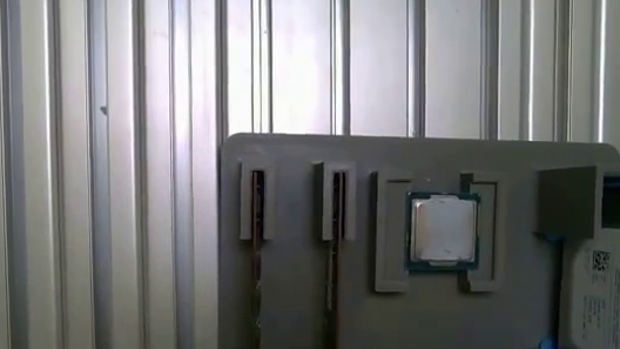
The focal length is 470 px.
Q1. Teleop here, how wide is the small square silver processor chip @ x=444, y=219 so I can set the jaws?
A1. Approximately 3.2 centimeters.

